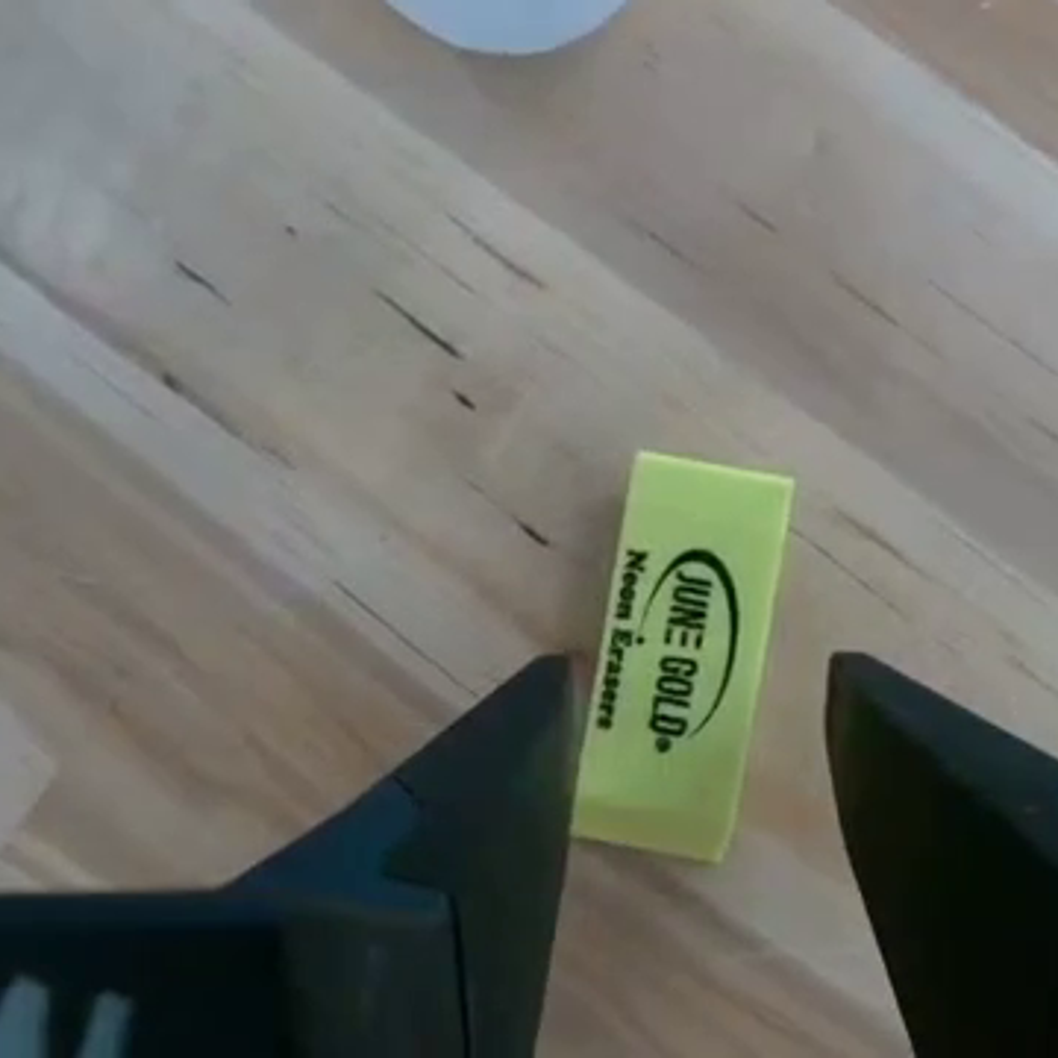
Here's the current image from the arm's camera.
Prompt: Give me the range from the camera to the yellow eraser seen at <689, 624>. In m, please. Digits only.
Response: 0.115

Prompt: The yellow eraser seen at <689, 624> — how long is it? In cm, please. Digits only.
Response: 4.7

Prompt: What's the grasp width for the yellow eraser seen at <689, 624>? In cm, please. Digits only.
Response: 1.9

